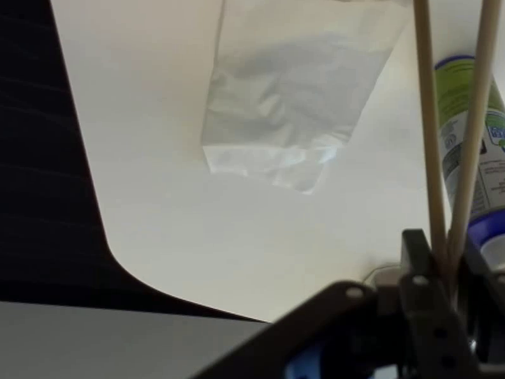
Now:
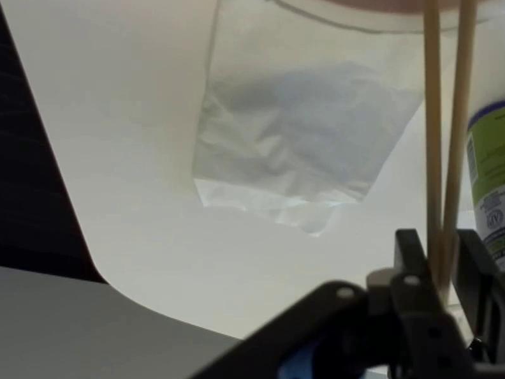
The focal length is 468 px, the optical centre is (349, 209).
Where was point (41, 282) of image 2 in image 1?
[20, 312]
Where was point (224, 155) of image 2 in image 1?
[231, 119]
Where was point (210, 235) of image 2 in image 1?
[214, 203]
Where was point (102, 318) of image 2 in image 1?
[87, 342]
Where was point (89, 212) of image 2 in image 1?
[108, 188]
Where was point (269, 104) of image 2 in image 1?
[268, 70]
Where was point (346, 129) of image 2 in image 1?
[330, 86]
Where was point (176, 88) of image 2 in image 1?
[191, 63]
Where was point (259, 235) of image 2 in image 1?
[258, 199]
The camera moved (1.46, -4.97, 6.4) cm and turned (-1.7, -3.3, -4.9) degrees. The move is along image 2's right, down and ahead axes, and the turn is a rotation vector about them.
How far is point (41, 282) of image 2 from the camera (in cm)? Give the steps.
In image 1: (20, 312)
Lens distortion: small
Corrected for the turn = (20, 312) rotated by (1.7, 3.3, 4.9) degrees = (54, 268)
Parallax in y = 268 - 282 = -14 px
Pixels from centre = 268 - 209 = 59 px
Depth = (focal length * move down - pixels from centre * move ahead) / parallax = (468 * (-4.97) - 59 * 6.4) / (-14) = (-2325.96 - 377.6) / (-14) = -2703.56 / (-14) = 193.1 cm
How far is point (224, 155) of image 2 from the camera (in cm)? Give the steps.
In image 1: (231, 119)
Lens distortion: small
Corrected for the turn = (231, 119) rotated by (1.7, 3.3, 4.9) degrees = (267, 97)
Parallax in y = 97 - 155 = -58 px
Pixels from centre = 97 - 209 = -112 px
Depth = (focal length * move down - pixels from centre * move ahead) / parallax = (468 * (-4.97) - (-112) * 6.4) / (-58) = (-2325.96 - (-716.8)) / (-58) = -1609.16 / (-58) = 27.7 cm
